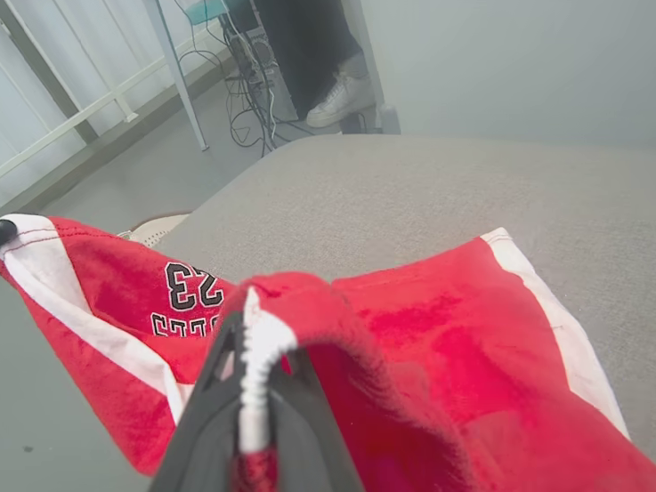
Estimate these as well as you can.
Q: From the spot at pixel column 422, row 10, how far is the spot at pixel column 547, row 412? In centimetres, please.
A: Around 66.2 cm.
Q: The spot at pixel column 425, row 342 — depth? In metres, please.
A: Around 0.328 m.
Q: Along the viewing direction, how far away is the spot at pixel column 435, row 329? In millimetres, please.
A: Around 334 mm.
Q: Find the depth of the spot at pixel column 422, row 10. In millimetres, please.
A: Around 723 mm.
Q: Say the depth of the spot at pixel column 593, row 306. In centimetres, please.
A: Around 32.7 cm.
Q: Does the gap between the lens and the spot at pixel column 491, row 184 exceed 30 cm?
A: Yep.
